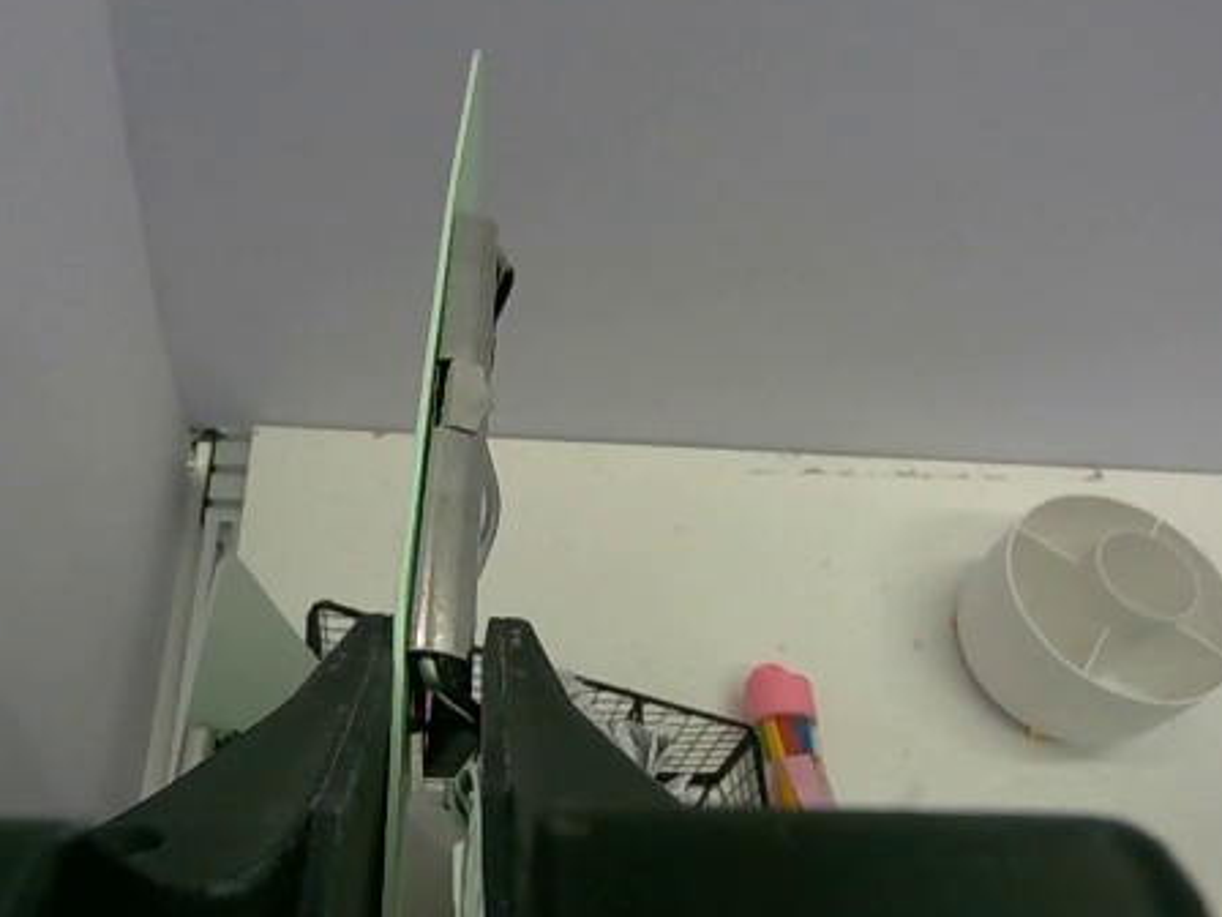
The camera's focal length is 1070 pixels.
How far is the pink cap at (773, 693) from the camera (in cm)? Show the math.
True size: about 4.1 cm
Edges: (746, 693), (814, 693)
Size in the image = 814 - 746 = 68 px
Distance = focal length * true size / size in the image = 1070 * 4.1 / 68 = 64.5 cm
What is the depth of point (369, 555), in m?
0.727
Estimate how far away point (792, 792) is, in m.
0.616
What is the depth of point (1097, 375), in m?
0.740
